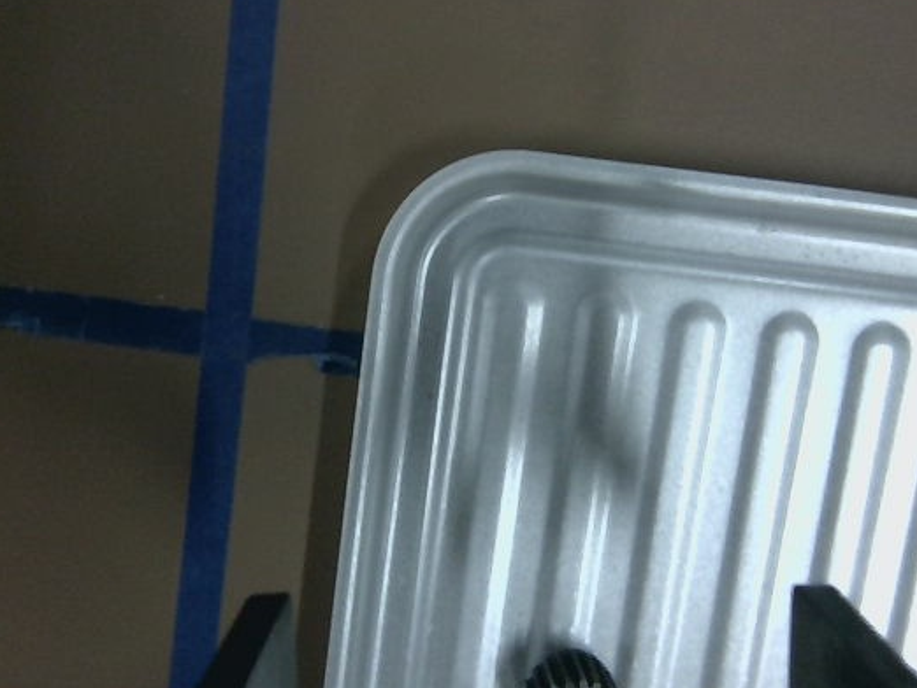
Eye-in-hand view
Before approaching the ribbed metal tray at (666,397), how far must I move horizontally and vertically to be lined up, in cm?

Right by 3.0cm, up by 3.7cm.

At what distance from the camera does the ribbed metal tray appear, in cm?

Approximately 17.9cm.

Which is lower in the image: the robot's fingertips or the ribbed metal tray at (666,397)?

The robot's fingertips.

